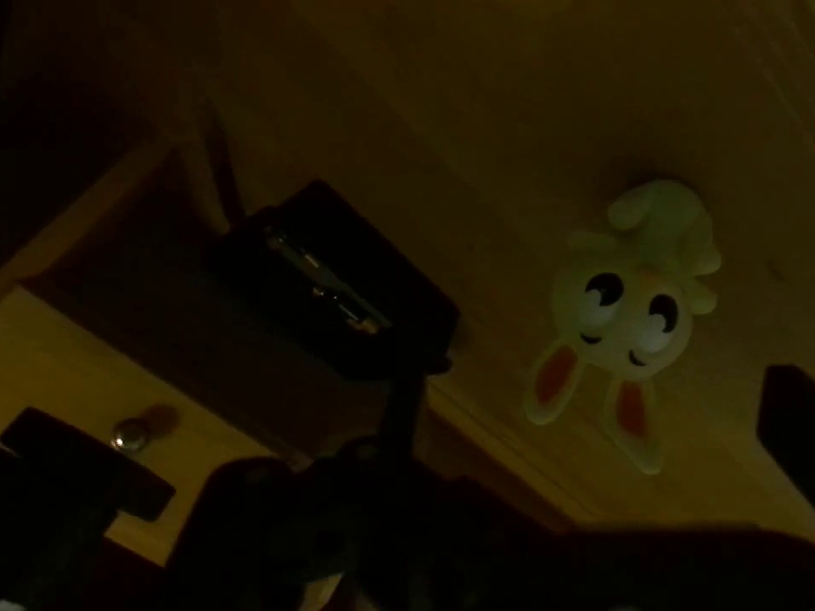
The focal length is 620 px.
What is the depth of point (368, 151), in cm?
38.3
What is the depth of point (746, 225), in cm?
29.4
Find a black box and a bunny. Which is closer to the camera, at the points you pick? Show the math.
Black box: at (341, 279), depth ≈ 42.2 cm
Bunny: at (634, 297), depth ≈ 23.7 cm
Compare the depths: 23.7 < 42.2
Closer: bunny
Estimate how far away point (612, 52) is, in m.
0.253
